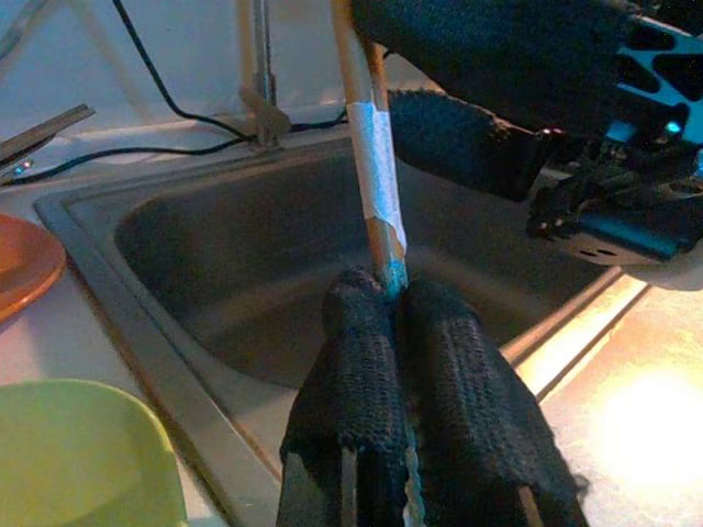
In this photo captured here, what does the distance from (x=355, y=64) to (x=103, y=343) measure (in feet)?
0.694

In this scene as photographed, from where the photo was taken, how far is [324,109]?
625 mm

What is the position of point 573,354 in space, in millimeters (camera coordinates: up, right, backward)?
(-47, 116, -227)

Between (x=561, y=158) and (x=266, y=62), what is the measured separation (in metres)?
0.433

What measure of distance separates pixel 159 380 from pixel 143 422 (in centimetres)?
4.8

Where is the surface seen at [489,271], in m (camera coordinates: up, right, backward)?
(-0.012, 0.185, -0.589)

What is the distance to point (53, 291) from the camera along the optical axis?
27.8 centimetres

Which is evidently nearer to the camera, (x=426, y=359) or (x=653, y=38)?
(x=426, y=359)

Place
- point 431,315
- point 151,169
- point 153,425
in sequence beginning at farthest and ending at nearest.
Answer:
point 151,169 → point 153,425 → point 431,315

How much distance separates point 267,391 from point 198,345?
55 mm

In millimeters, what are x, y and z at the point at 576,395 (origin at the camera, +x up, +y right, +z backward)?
(-62, 106, -206)

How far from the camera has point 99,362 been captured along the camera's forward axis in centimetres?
22.6

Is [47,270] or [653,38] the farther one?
[47,270]

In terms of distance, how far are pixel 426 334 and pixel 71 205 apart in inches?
15.90

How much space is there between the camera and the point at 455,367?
64 mm

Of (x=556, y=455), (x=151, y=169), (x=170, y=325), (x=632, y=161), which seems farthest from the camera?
(x=151, y=169)

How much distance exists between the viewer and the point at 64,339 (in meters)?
0.241

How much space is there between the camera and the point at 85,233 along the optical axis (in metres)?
0.344

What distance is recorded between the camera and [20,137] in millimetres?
268

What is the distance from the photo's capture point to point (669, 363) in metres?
0.224

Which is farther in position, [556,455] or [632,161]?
[632,161]

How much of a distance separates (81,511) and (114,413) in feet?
0.114

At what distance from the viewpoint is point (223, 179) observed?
0.463m
